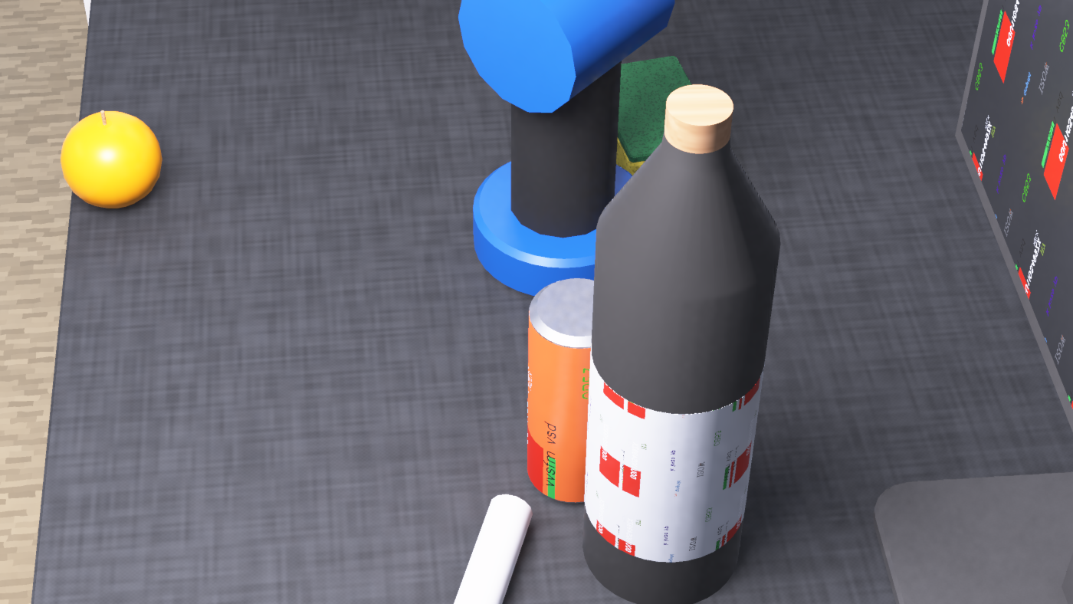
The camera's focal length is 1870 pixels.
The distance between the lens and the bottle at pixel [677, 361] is 0.890 metres.
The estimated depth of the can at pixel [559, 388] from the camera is 1.007 metres.
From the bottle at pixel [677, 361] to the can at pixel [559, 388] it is 0.130 metres.
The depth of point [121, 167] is 1.218 metres.
